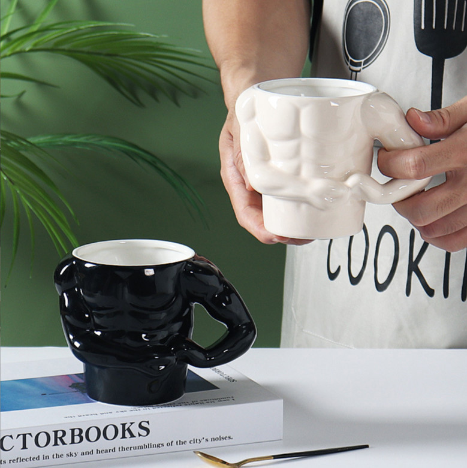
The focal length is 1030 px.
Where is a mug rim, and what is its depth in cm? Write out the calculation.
Position in the image: (147, 243)
Opposite edges: (71, 253), (195, 253)
Size in pixels = 195 - 71 = 124 px
Physical size ≈ 9.4 cm
Depth = focal length · physical size / size in pixels = 1030 · 9.4 / 124 = 78.1 cm
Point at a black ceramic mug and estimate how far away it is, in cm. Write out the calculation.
Position in the image: (145, 318)
Opposite edges: (61, 300), (253, 338)
Size in pixels = √((253 - 61)² + (338 - 300)²) = 196 px
Physical size ≈ 14.1 cm
Depth = focal length · physical size / size in pixels = 1030 · 14.1 / 196 = 74.1 cm
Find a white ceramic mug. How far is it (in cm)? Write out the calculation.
Position in the image: (320, 153)
Opposite edges: (235, 110), (413, 193)
Size in pixels = √((413 - 235)² + (193 - 110)²) = 196 px
Physical size ≈ 14.0 cm
Depth = focal length · physical size / size in pixels = 1030 · 14.0 / 196 = 73.6 cm
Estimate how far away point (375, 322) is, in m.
1.087
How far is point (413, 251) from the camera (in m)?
1.046
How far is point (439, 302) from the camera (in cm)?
104.1
